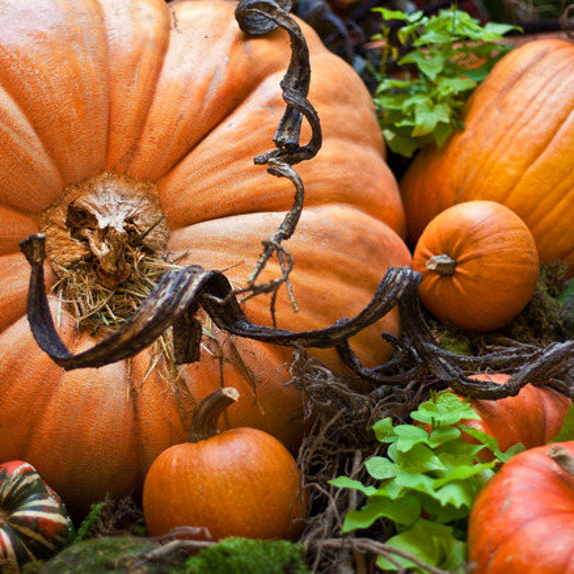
From this photo, how wide is the leafy sprig at <435, 76>? Reply in plain English. Answer: The span of the leafy sprig at <435, 76> from edge to edge is 134 mm.
